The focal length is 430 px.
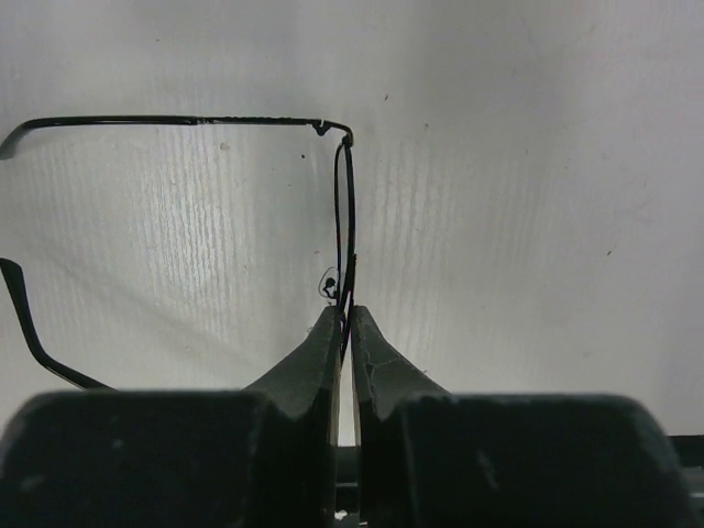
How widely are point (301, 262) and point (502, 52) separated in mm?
122

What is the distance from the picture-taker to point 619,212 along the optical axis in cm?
19.9

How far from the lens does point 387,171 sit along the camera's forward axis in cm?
18.6

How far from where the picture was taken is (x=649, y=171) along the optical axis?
19.4cm

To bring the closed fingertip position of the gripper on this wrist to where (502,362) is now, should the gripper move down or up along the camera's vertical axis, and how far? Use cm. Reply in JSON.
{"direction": "down", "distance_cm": 3.3}

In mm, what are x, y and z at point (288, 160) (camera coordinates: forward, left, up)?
(181, 27, 44)

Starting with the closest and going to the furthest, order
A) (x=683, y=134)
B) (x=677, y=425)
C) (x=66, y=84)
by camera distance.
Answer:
(x=66, y=84) → (x=683, y=134) → (x=677, y=425)

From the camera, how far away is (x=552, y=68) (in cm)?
17.8

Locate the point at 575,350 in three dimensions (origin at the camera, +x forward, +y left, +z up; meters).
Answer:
(0.219, -0.115, -0.044)

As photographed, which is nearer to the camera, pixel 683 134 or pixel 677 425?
pixel 683 134

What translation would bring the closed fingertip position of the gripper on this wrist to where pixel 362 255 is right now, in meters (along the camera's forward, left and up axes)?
(0.046, -0.007, 0.021)

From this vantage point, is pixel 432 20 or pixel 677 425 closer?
pixel 432 20

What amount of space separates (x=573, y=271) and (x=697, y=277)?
6.6 cm

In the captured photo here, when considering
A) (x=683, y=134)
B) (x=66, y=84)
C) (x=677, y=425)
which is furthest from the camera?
(x=677, y=425)

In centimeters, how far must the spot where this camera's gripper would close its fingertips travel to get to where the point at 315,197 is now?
6.1

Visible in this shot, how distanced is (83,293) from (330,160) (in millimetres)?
126

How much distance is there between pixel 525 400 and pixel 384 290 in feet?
0.550

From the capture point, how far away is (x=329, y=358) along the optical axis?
98 millimetres

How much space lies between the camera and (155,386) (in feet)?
0.680

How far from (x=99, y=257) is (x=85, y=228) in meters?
0.014

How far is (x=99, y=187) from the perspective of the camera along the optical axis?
178 millimetres

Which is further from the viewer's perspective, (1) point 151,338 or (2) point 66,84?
(1) point 151,338

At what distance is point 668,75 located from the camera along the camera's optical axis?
183 millimetres

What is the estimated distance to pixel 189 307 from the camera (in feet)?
0.645

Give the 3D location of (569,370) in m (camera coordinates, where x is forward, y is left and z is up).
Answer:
(0.222, -0.113, -0.055)

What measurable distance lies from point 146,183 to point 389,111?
10.6 centimetres

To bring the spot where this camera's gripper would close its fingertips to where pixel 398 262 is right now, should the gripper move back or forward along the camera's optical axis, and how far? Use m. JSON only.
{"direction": "forward", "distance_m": 0.048}
